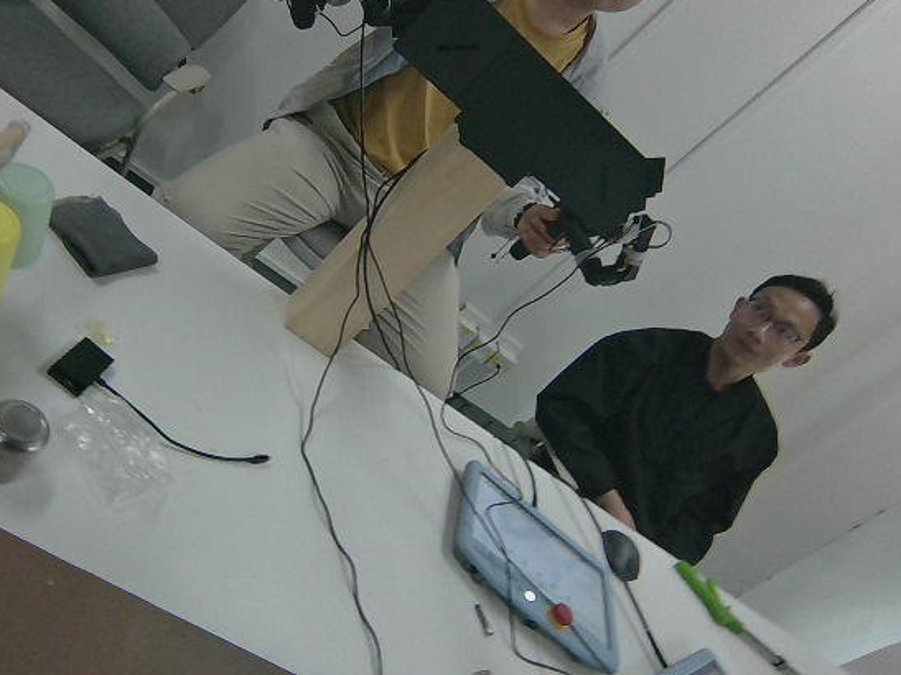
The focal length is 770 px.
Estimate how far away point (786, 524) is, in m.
2.49
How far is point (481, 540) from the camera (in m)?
1.09
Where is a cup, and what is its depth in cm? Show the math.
Position in the image: (22, 185)
Opposite edges: (12, 164), (40, 248)
Apparent size = sqrt((40 - 12)^2 + (248 - 164)^2) = 89 px
True size: about 8.7 cm
Distance = focal length * true size / apparent size = 770 * 8.7 / 89 = 75.3 cm
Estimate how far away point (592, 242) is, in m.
1.18
